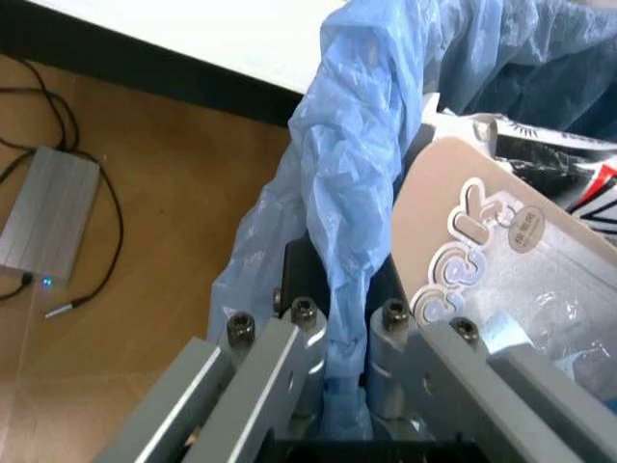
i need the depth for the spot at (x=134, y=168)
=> I'd say 36.2in.
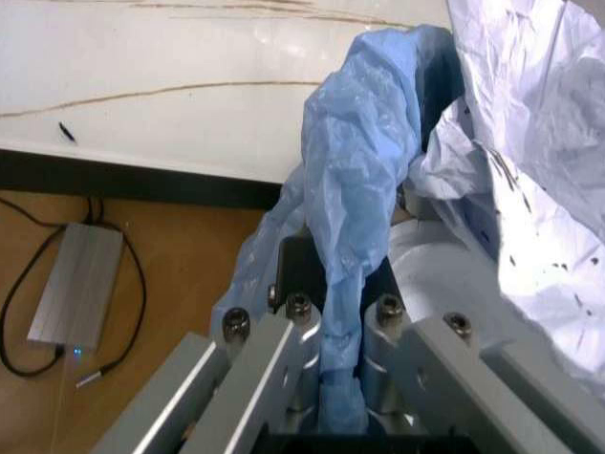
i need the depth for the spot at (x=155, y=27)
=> I'd say 7.6in.
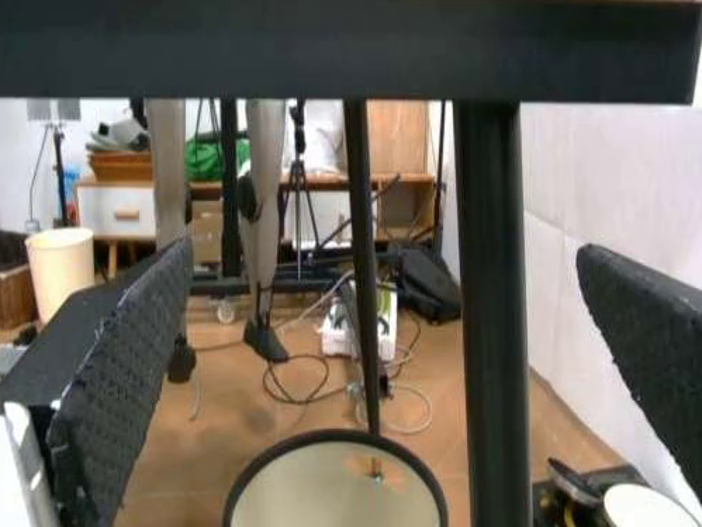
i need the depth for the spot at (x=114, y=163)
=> I'd say 84.8in.
